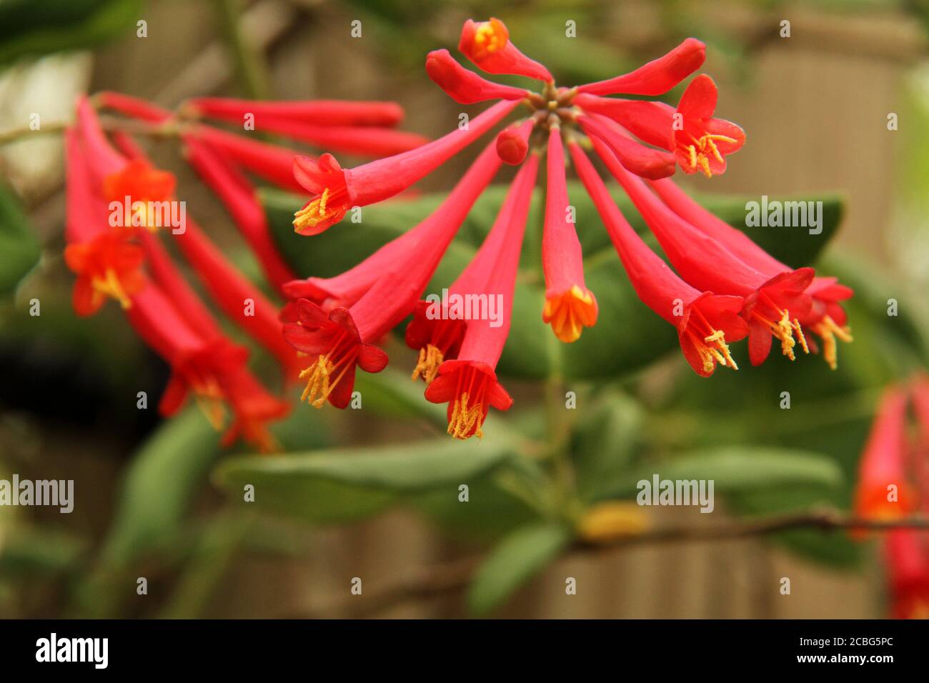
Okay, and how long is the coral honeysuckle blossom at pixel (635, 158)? 8.1 centimetres
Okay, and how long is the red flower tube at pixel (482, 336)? 4.2 centimetres
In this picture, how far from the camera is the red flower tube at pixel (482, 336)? 22.2 centimetres
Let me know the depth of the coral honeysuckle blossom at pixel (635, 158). 21.6 centimetres
